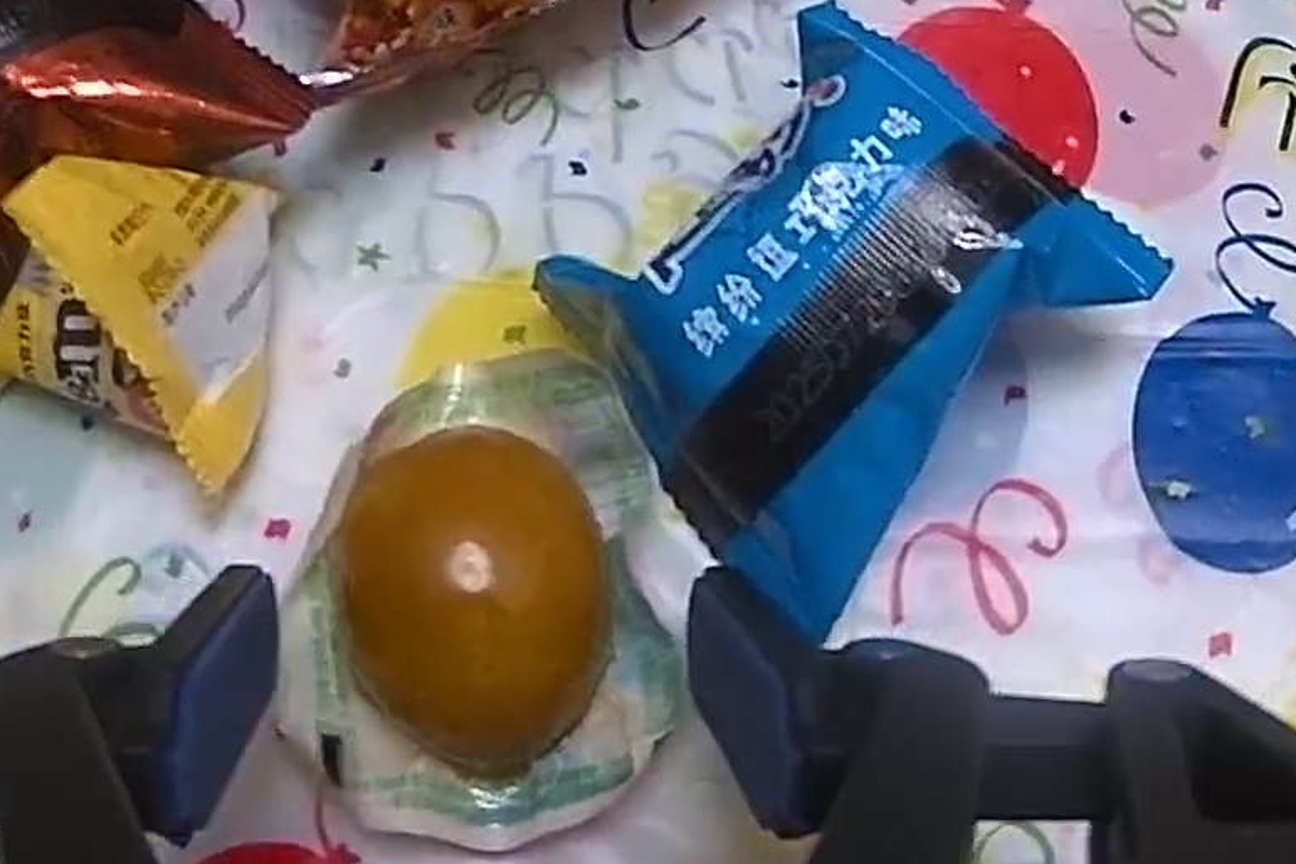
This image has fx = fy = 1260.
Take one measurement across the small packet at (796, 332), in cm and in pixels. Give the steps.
Physical span: about 6.8 cm
Edge pixels: (661, 473), (996, 126)
Apparent span = sqrt((996 - 661)^2 + (473 - 126)^2) = 482 px
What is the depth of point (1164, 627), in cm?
16.0
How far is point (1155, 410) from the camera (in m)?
0.18
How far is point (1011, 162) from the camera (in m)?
0.16
